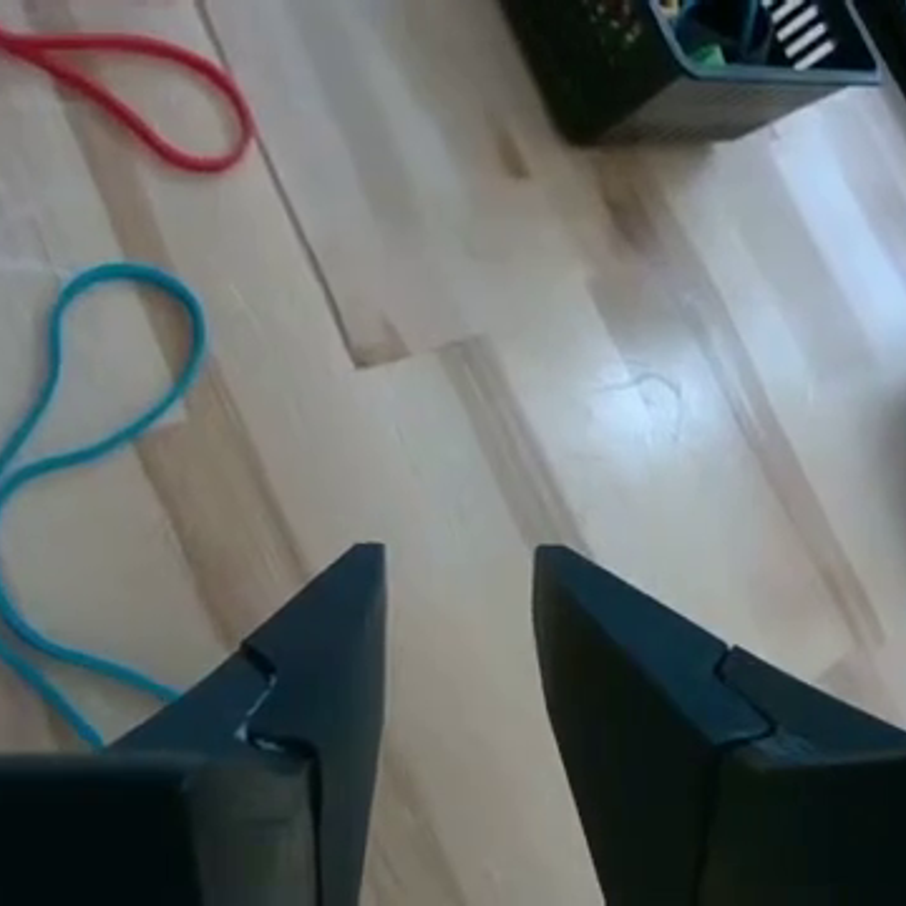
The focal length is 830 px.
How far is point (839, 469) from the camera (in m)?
0.28
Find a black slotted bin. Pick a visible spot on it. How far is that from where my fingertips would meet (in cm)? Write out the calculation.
Where the fingertips would meet: at (482, 587), depth ≈ 10.9 cm
Black slotted bin: at (625, 89), depth ≈ 23.7 cm
Forward = object depth - fingertip depth = 23.7 - 10.9 = 12.8 cm
Right of the fingertips ≈ 5.4 cm
Down from the fingertips ≈ -12.2 cm
Distance = √(forward² + right² + down²) = √(12.8² + 5.4² + (-12.2)²) = 18.5 cm
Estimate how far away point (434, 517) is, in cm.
19.6
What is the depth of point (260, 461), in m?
0.18
